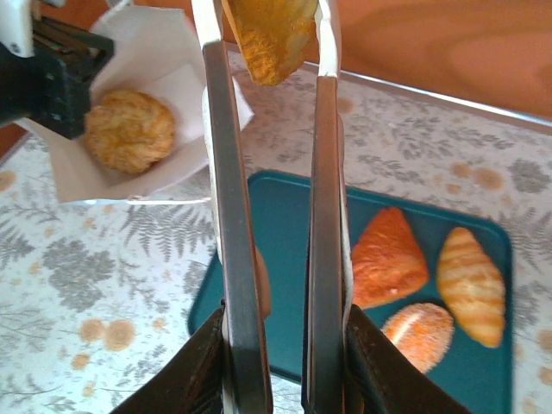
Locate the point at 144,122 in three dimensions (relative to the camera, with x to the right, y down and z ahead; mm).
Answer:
(-163, -107, 410)

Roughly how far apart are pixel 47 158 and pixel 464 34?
72.0cm

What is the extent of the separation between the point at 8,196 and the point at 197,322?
1.325 feet

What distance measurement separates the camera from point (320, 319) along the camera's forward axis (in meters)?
0.080

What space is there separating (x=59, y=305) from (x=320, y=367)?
50.1 centimetres

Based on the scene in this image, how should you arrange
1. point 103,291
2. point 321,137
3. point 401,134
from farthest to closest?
point 401,134
point 103,291
point 321,137

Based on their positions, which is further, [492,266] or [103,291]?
[103,291]

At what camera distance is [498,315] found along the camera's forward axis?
0.373 metres

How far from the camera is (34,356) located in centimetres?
43.0

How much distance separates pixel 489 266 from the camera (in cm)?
38.8

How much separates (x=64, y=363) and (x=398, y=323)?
414mm

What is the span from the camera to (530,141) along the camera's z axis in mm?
524

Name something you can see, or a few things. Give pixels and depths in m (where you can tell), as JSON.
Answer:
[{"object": "bag", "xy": [185, 52], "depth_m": 0.379}, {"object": "bun", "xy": [130, 131], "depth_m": 0.413}, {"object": "roll", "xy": [268, 35]}, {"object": "central tray", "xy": [280, 224], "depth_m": 0.485}]

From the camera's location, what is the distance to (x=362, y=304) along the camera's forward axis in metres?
0.403

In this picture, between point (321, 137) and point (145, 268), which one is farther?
point (145, 268)

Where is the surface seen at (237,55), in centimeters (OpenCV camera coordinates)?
(-8.0, -31.1, 67.2)

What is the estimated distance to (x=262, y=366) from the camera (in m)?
0.074

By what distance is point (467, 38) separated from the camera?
0.513 m
